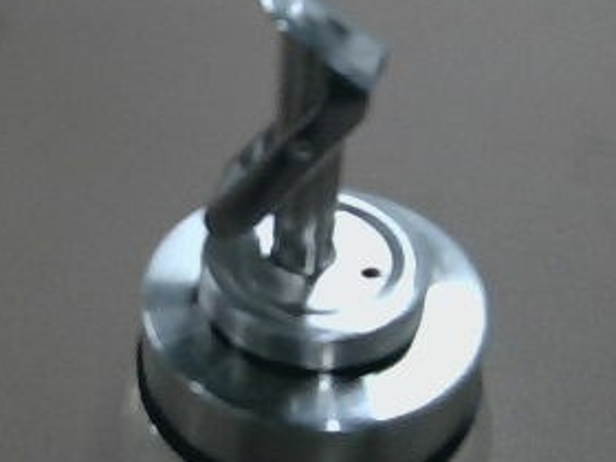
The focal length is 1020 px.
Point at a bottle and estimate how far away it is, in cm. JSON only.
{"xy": [309, 421], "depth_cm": 13.3}
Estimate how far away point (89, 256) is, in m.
0.391
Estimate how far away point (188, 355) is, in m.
0.141
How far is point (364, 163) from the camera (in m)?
0.427
